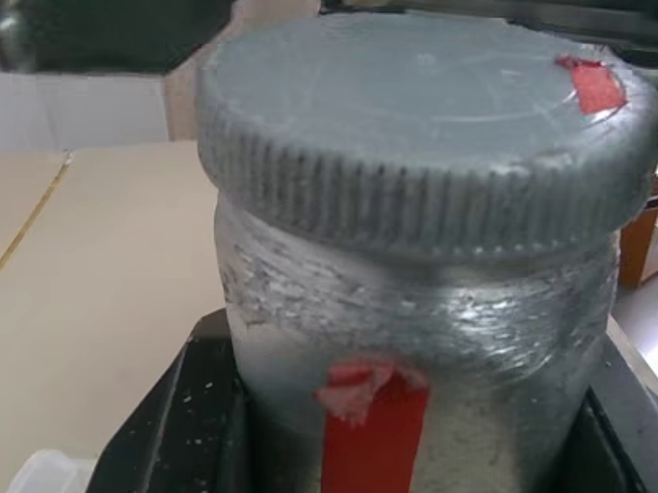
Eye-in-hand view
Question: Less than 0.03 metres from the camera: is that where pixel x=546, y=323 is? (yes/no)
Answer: no

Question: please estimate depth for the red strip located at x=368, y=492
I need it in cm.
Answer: roughly 6.4 centimetres

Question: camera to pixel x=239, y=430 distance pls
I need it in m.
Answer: roughly 0.067 metres

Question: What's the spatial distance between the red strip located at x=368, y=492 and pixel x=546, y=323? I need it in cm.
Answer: roughly 2.5 centimetres

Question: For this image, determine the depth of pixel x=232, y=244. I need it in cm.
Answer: roughly 6.2 centimetres

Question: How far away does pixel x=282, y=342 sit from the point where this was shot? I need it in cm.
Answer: roughly 6.1 centimetres

